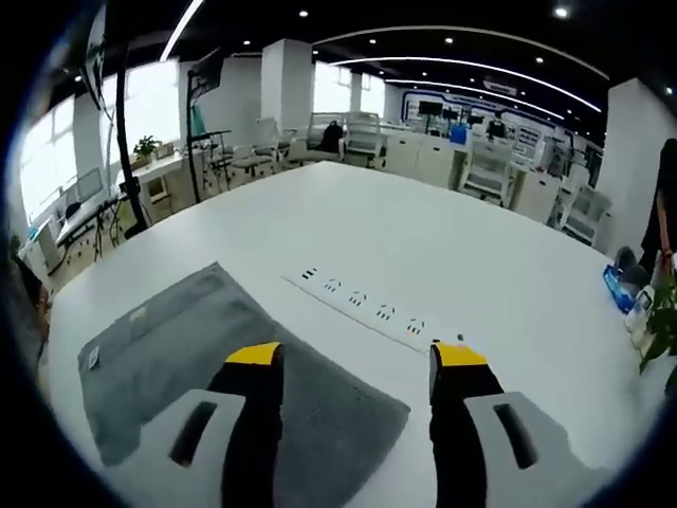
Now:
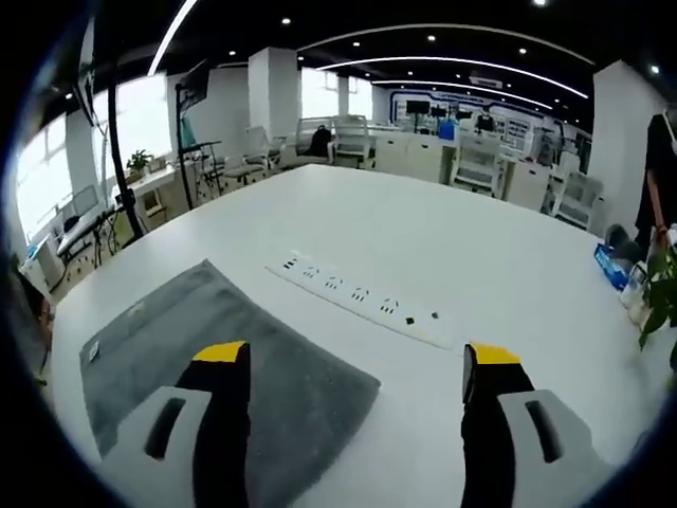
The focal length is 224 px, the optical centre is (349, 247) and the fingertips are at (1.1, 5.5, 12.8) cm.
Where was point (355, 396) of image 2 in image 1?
[384, 422]
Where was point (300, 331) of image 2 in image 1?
[324, 353]
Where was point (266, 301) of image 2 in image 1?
[284, 316]
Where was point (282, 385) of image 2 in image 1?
[307, 409]
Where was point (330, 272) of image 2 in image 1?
[353, 286]
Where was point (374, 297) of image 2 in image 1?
[400, 316]
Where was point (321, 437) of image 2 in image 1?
[348, 462]
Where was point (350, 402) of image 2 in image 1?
[379, 427]
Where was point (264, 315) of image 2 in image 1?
[284, 333]
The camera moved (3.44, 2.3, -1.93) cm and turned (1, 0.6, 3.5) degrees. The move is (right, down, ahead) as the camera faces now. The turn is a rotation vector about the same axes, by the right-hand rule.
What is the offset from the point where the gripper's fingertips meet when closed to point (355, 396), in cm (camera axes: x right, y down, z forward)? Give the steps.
In image 1: (384, 422)
Lens distortion: too large to triangulate
Depth ≈ 17.6 cm
Right of the camera ≈ 0.6 cm
Down from the camera ≈ 14.0 cm
Offset = (right, down, depth) - fingertips = (0.6, 14.0, 17.6) - (1.1, 5.5, 12.8) = (-0.5, 8.5, 4.8) cm
Between the fingers? no
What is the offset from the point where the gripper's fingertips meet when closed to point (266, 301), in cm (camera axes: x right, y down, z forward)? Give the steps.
In image 1: (284, 316)
Lens distortion: small
Corrected for the turn = (284, 316) rotated by (-1, -0.6, -3.5) degrees = (286, 324)
Shift in y = 324 - 301 = 23 px
Pixels from centre = 324 - 247 = 77 px
Depth = (focal length · move down - pixels from centre · move ahead) / shift = (224 · 2.3 - 77 · (-1.93)) / 23 = (515.2 - (-148.61)) / 23 = 663.81 / 23 = 28.9 cm
Right of the camera ≈ -11.6 cm
Down from the camera ≈ 7.5 cm
Offset = (right, down, depth) - fingertips = (-11.6, 7.5, 28.9) - (1.1, 5.5, 12.8) = (-12.7, 2.0, 16.1) cm
Between the fingers? no
